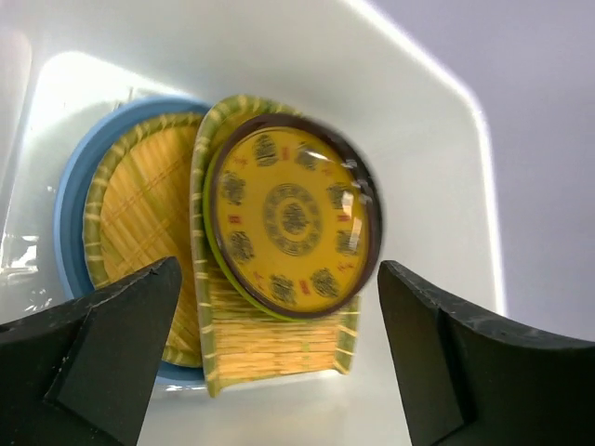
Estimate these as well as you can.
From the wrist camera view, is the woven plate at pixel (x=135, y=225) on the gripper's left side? yep
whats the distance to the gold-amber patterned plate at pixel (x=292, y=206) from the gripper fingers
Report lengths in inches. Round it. Something like 5 inches.
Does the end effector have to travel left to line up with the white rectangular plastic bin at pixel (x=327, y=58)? nope
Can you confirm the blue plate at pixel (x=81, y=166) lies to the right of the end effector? nope
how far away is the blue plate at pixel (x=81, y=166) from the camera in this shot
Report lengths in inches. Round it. Maybe 8 inches.
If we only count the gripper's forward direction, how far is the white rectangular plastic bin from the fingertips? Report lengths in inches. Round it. 7 inches along the approach axis.
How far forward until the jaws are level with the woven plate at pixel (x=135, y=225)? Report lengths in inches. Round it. 2 inches forward.
